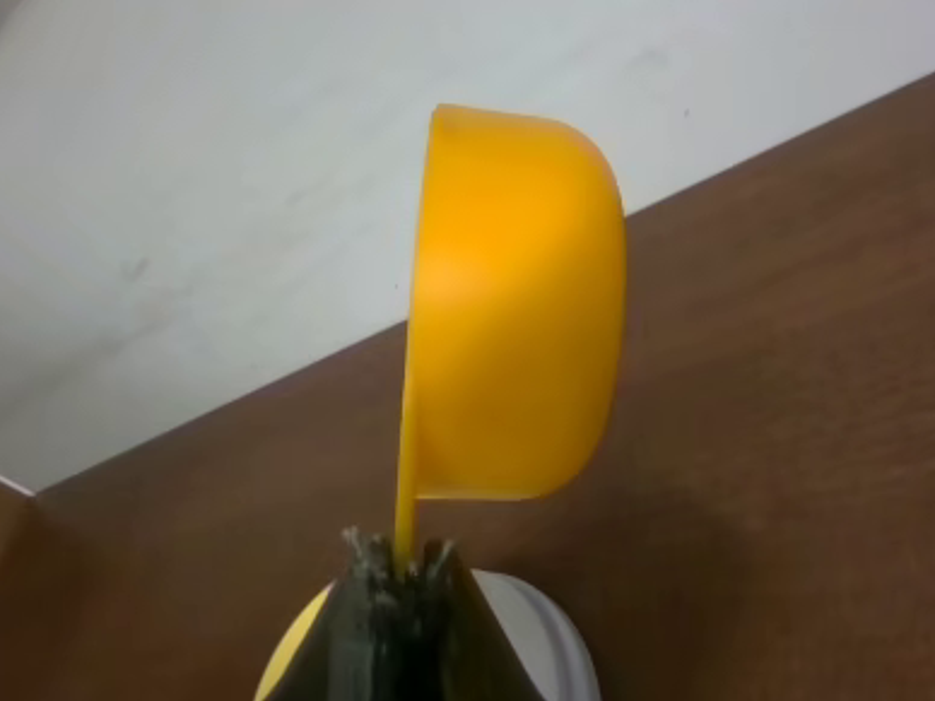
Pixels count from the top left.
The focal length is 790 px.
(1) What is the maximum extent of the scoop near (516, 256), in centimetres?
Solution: Looks like 5.6 cm.
